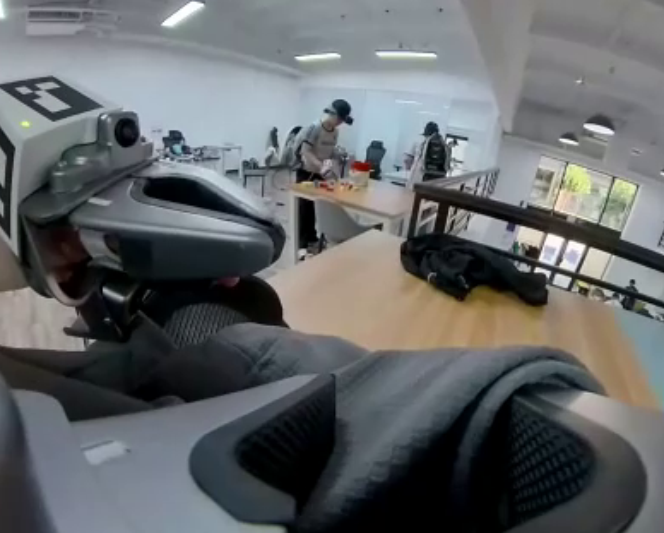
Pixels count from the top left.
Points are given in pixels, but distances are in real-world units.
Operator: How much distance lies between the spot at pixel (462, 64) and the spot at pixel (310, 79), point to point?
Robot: About 3.81 m
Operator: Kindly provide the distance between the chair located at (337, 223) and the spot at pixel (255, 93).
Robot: About 5.70 m
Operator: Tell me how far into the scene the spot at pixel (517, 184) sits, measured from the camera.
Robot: About 5.41 m
